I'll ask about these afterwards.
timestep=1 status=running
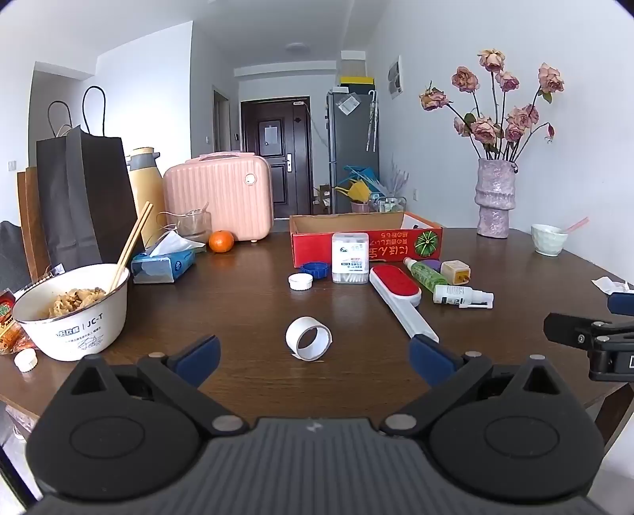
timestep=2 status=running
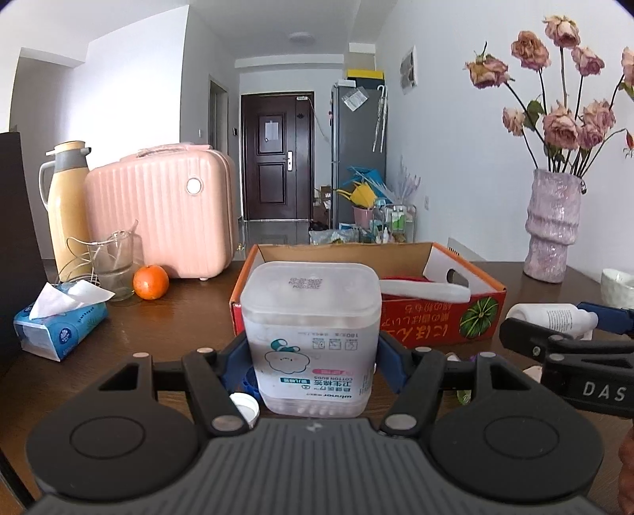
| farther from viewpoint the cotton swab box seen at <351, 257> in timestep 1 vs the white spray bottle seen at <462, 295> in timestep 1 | The cotton swab box |
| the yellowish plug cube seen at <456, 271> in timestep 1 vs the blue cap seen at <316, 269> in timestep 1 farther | The blue cap |
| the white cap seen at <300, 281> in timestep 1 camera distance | 0.506 metres |
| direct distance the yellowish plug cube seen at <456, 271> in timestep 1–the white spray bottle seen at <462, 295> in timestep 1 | 0.084 metres |
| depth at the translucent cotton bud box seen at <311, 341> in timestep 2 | 0.122 metres |
